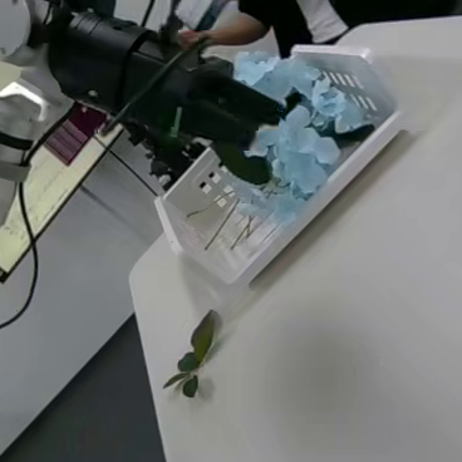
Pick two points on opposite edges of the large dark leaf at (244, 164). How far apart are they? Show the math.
Real size: about 8.2 cm
Opposite edges: (215, 151), (270, 177)
Size in pixels = sqrt((270 - 215)^2 + (177 - 151)^2) = 61 px
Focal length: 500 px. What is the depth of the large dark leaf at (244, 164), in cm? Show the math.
Depth = focal length * real size / size in pixels = 500 * 8.2 / 61 = 67.2 cm
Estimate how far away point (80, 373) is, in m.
2.883
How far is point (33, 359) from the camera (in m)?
2.769
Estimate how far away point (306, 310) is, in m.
0.595
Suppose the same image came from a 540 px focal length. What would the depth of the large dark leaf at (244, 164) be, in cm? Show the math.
Depth = focal length * real size / size in pixels = 540 * 8.2 / 61 = 72.6 cm
